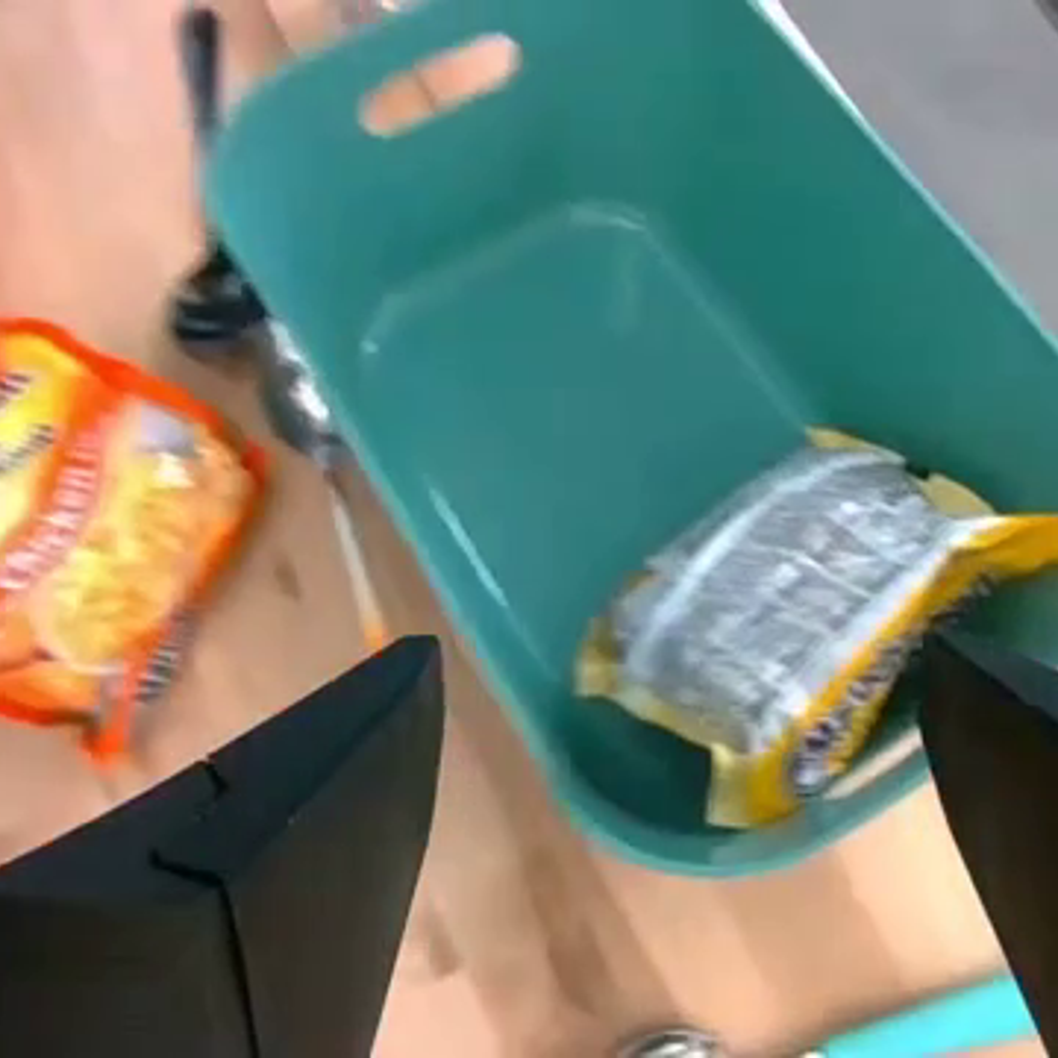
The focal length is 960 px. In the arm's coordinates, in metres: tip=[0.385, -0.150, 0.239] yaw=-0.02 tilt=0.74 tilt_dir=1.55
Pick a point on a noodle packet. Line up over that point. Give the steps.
Noodle packet: pixel (809, 615)
Where the gripper would land: (646, 836)
Offset right in the picture ≈ 0.048 m
Offset up in the picture ≈ 0.058 m
Picture right, in the arm's axes = (cos(yaw), sin(yaw)) = (cos(-0.02), sin(-0.02)) = (1.000, -0.020)
Picture up, in the arm's axes = (-sin(yaw), cos(yaw)) = (0.020, 1.000)
Move = offset right × picture right + offset up × picture up = 0.048 × (1.000, -0.020) + 0.058 × (0.020, 1.000) = (0.049, 0.057) m
New position = tip + move = (0.385, -0.150) + (0.049, 0.057) = (0.434, -0.093) m
Length of the move = √(0.049² + 0.057²) = 0.075 m
Lined up before moving (within 0.02 m)? 0.075 ≥ 0.02, so no
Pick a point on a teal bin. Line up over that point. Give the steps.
Teal bin: pixel (556, 324)
Where the gripper would land: (646, 836)
Offset right in the picture ≈ -0.035 m
Offset up in the picture ≈ 0.203 m
Picture right, in the arm's axes = (cos(yaw), sin(yaw)) = (cos(-0.02), sin(-0.02)) = (1.000, -0.020)
Picture up, in the arm's axes = (-sin(yaw), cos(yaw)) = (0.020, 1.000)
Move = offset right × picture right + offset up × picture up = -0.035 × (1.000, -0.020) + 0.203 × (0.020, 1.000) = (-0.031, 0.204) m
New position = tip + move = (0.385, -0.150) + (-0.031, 0.204) = (0.354, 0.054) m
Length of the move = √((-0.031)² + 0.204²) = 0.206 m
Lined up before moving (within 0.02 m)? 0.206 ≥ 0.02, so no
